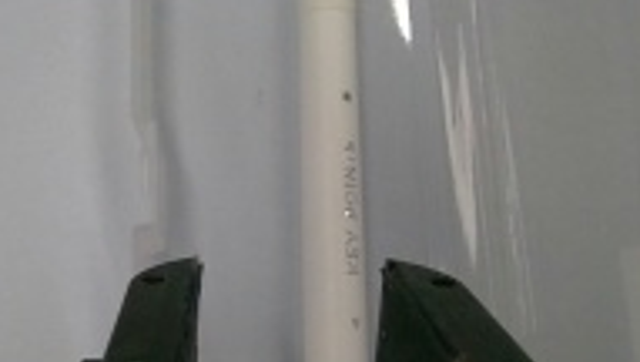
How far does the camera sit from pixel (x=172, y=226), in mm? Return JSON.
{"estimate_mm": 156}
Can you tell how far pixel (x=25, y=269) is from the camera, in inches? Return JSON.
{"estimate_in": 5.8}
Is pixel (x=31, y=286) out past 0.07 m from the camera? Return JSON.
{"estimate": true}
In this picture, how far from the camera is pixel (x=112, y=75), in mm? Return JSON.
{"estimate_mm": 163}
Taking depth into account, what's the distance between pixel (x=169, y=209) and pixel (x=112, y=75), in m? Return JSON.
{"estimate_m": 0.034}
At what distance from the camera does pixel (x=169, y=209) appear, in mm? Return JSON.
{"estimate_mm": 156}
